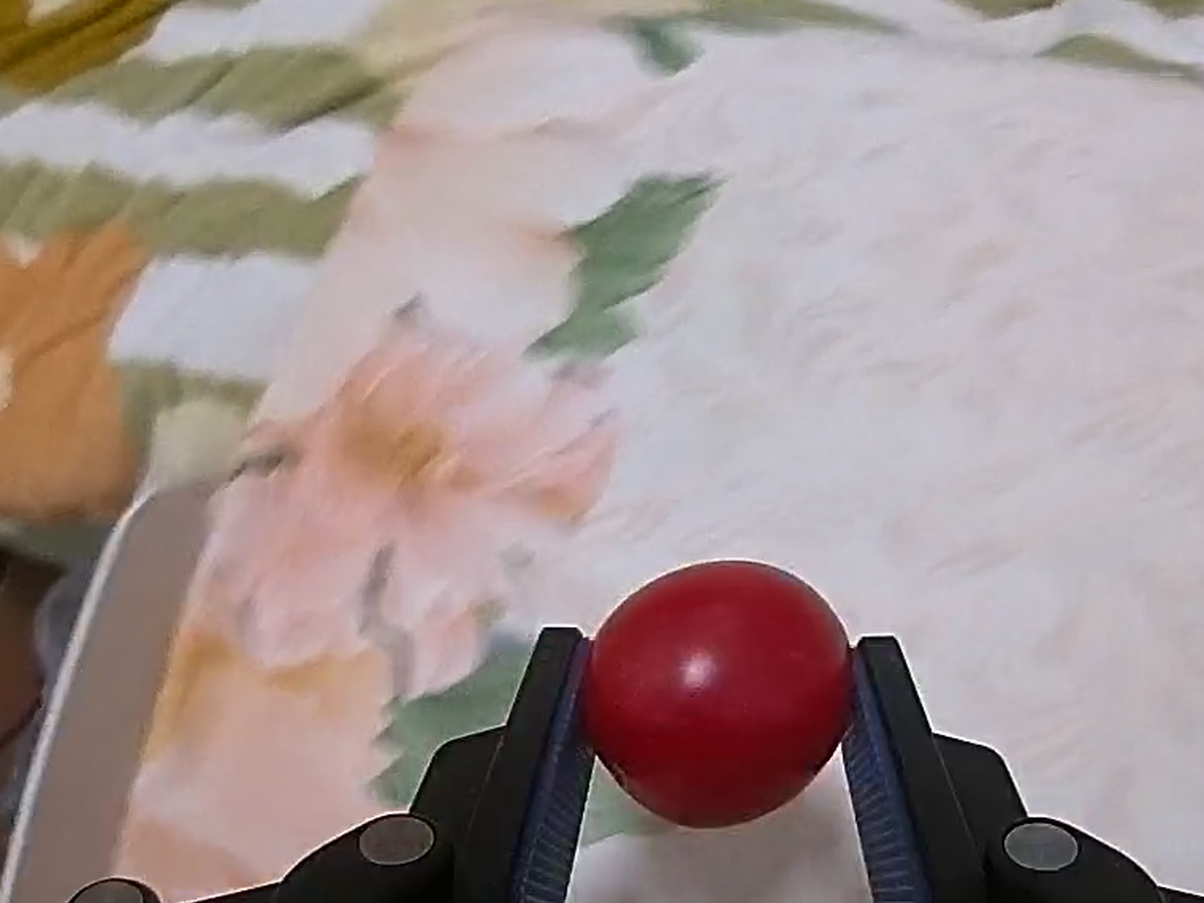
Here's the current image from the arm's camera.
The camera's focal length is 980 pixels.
### How much jaw opening does the small red fruit at column 715, row 697 require?
Roughly 3.2 cm.

### Can you tell how far the small red fruit at column 715, row 697 is from the camera?
Roughly 10.3 cm.

